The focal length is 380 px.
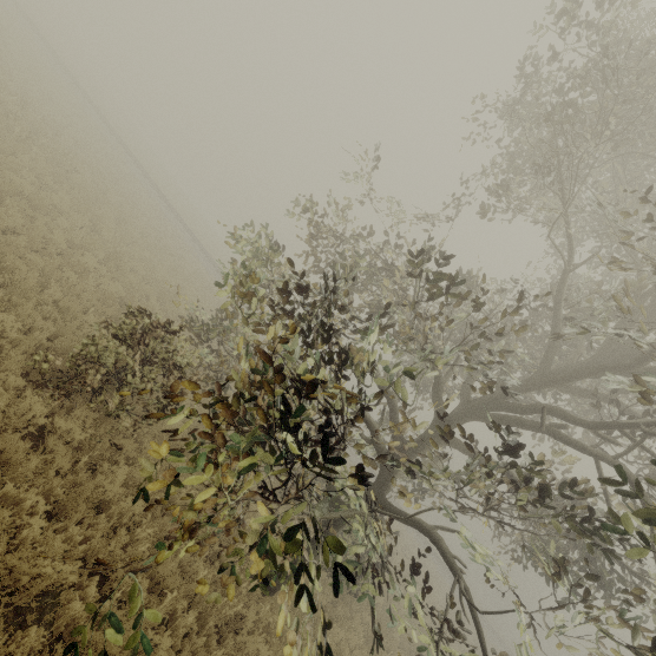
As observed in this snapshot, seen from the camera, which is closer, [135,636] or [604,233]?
[135,636]

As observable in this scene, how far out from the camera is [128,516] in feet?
22.4

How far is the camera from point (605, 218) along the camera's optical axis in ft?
31.8

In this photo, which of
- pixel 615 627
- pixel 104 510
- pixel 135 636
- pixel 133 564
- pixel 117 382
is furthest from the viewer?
pixel 117 382

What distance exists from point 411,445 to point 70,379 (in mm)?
6471

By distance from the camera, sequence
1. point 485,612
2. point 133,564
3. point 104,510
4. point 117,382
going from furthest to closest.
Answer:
point 117,382 > point 104,510 > point 133,564 > point 485,612

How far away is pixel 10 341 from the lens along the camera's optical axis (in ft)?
22.8

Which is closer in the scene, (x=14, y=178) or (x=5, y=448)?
(x=5, y=448)

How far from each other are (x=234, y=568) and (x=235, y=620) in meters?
5.34

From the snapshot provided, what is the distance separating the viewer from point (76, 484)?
660cm

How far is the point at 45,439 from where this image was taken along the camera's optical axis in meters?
6.64

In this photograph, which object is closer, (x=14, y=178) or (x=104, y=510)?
(x=104, y=510)

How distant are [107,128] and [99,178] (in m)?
15.9

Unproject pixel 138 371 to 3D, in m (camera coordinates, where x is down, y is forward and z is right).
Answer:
(0.85, 7.59, -3.84)

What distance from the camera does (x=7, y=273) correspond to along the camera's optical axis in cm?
794

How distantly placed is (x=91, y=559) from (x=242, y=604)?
10.2 feet

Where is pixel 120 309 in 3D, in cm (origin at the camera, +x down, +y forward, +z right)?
(-64, 1223, -683)

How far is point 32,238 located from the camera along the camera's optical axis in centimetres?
977

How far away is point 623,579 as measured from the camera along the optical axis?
7.92m

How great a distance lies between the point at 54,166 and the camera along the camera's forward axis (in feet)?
48.9

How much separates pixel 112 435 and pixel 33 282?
380 cm

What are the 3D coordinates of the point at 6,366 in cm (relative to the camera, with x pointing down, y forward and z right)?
(65, 652, -565)
